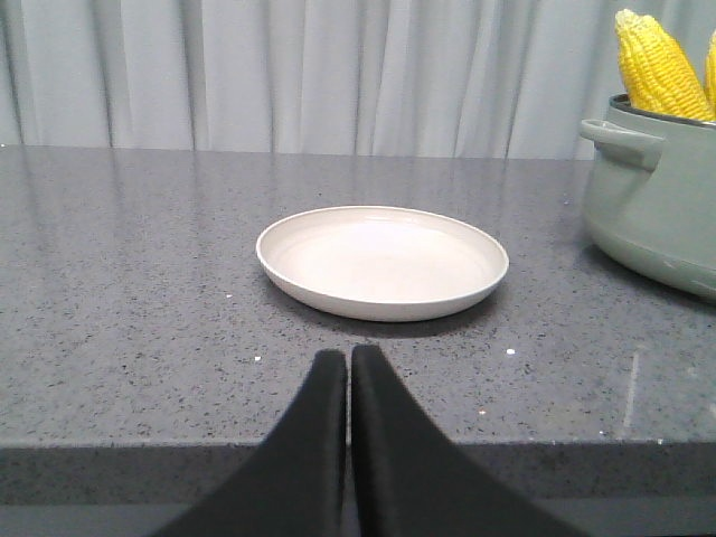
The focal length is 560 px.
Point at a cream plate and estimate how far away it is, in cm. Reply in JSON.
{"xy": [380, 263], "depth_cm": 46.6}
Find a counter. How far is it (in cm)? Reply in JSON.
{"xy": [135, 291], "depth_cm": 41.9}
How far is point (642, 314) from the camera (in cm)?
40.9
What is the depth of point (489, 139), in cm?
87.9
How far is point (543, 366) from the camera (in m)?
0.34
